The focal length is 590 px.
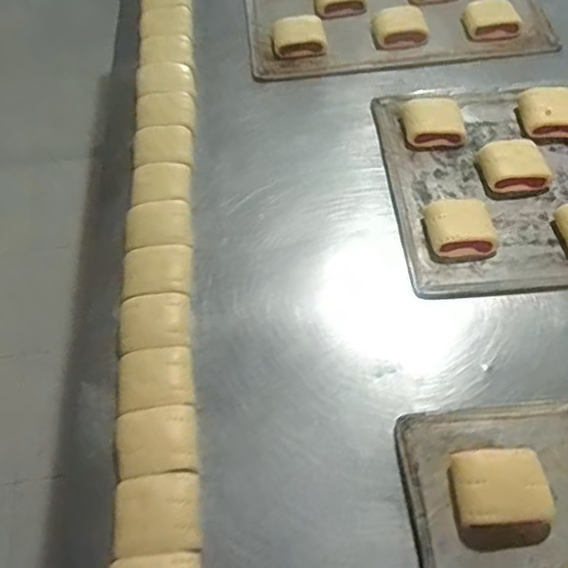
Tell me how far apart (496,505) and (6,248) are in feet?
4.966

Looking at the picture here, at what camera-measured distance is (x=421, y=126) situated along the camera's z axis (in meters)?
0.752

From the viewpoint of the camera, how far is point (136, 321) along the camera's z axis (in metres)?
0.616

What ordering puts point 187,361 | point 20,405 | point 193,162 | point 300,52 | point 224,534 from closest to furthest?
point 224,534 < point 187,361 < point 193,162 < point 300,52 < point 20,405

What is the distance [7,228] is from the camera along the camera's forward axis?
67.22 inches

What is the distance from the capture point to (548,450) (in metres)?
0.551

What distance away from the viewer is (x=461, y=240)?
66.2 centimetres

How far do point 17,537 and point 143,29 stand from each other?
1.070 metres

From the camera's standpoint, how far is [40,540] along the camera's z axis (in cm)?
126.6

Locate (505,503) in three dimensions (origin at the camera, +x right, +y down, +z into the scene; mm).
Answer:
(189, 187, 503)

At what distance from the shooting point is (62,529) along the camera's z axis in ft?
4.171

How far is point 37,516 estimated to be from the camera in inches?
50.68

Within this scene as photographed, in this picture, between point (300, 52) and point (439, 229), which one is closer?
point (439, 229)

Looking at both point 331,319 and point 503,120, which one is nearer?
point 331,319

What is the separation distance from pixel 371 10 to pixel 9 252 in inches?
46.82

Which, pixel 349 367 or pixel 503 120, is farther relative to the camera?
pixel 503 120

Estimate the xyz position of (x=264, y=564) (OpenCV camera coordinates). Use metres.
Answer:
(-0.017, 0.247, 0.518)

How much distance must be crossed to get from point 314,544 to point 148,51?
70.8 cm

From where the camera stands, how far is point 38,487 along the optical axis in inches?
51.55

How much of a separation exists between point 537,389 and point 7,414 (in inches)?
48.37

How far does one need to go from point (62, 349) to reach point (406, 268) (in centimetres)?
106.3

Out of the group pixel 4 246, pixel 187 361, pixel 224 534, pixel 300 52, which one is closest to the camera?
pixel 224 534

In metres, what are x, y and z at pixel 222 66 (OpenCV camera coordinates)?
(-0.091, -0.324, 0.877)
